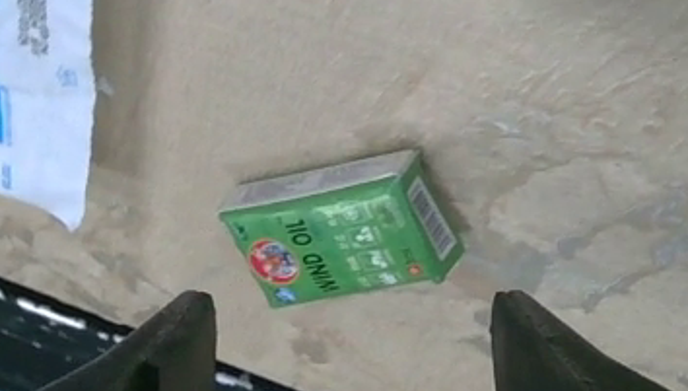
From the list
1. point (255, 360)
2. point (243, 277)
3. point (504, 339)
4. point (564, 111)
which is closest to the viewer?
point (504, 339)

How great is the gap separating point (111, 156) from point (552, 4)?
0.441ft

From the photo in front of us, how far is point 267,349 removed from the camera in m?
0.29

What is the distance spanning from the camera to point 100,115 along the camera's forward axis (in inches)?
9.59

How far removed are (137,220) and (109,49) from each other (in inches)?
2.35

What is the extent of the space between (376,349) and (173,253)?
72 mm

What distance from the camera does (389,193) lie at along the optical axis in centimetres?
21.0

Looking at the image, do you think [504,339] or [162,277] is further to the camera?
[162,277]

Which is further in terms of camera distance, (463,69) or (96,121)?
(96,121)

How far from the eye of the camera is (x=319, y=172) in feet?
0.75

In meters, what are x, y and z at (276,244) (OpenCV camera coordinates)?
(-0.018, 0.013, 0.229)

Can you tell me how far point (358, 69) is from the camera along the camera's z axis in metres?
0.21

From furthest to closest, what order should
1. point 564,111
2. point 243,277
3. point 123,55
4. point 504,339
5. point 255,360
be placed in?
1. point 255,360
2. point 243,277
3. point 123,55
4. point 564,111
5. point 504,339

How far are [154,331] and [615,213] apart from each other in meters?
0.14

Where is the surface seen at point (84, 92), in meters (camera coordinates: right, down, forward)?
(-0.066, -0.026, 0.216)

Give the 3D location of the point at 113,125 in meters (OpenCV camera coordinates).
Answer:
(-0.066, -0.020, 0.244)

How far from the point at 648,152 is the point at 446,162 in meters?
0.05

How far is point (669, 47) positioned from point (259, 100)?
103mm

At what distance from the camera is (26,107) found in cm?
22.5

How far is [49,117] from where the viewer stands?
0.23 meters

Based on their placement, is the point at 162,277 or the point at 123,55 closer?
the point at 123,55

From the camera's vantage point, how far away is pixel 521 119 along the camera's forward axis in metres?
0.21

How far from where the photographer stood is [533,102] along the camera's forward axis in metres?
0.21
